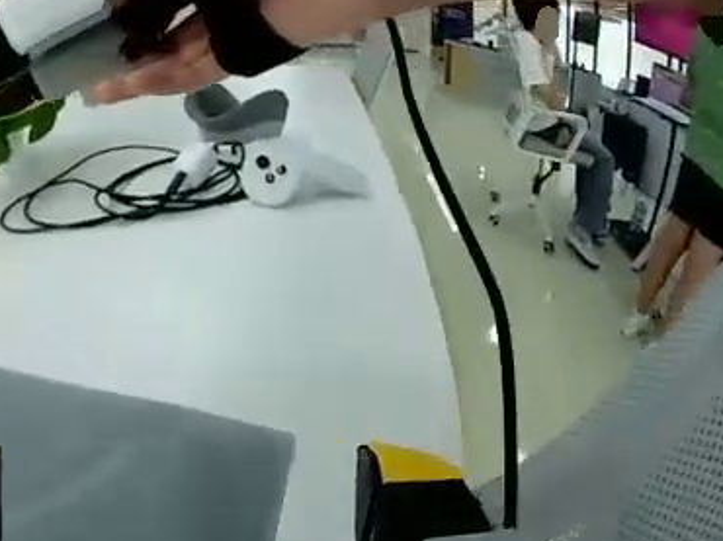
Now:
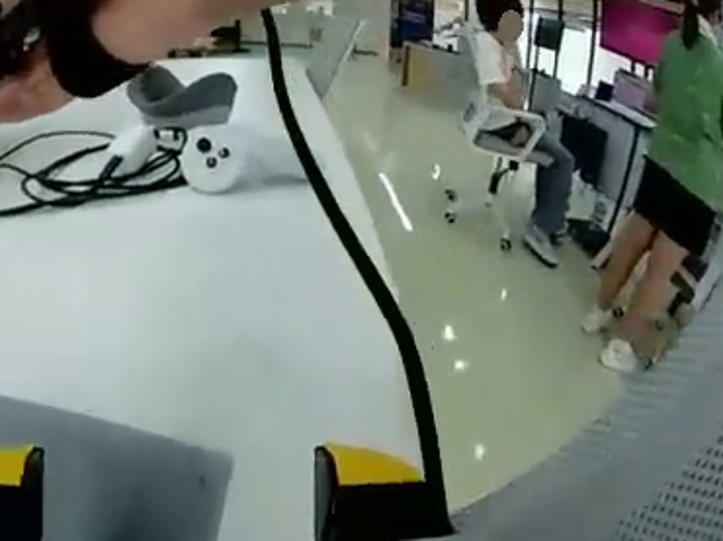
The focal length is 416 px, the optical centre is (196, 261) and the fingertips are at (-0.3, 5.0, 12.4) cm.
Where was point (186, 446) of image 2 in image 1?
[253, 427]
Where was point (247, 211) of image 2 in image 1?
[304, 223]
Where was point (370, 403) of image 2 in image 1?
[424, 402]
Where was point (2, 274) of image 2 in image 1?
[83, 282]
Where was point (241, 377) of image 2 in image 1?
[303, 372]
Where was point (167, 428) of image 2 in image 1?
[235, 412]
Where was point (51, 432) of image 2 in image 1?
[133, 419]
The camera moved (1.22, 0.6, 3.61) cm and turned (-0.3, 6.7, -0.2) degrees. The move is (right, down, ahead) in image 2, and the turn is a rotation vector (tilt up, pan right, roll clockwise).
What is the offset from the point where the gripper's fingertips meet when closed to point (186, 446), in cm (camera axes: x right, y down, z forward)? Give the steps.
Match in image 1: (253, 427)
Lens distortion: too large to triangulate
Depth by eye ≈ 17.5 cm
Right of the camera ≈ -0.4 cm
Down from the camera ≈ 8.4 cm
From the fingertips = (right, down, depth) - fingertips = (-0.4, 8.4, 17.5) - (-0.3, 5.0, 12.4) = (-0.1, 3.4, 5.1) cm
Would the fingertips close on that exact spot? no
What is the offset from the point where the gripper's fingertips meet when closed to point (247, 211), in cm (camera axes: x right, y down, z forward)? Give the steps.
Match in image 1: (304, 223)
Lens distortion: too large to triangulate
Depth by eye ≈ 36.2 cm
Right of the camera = (x - centre x) × depth / focal length = (247 - 196) × 36.2 / 416 = 4.4 cm
Down from the camera = (y - centre y) × depth / focal length = (211 - 261) × 36.2 / 416 = -4.4 cm
From the fingertips = (right, down, depth) - fingertips = (4.4, -4.4, 36.2) - (-0.3, 5.0, 12.4) = (4.7, -9.4, 23.8) cm
Would the fingertips close on that exact spot? no
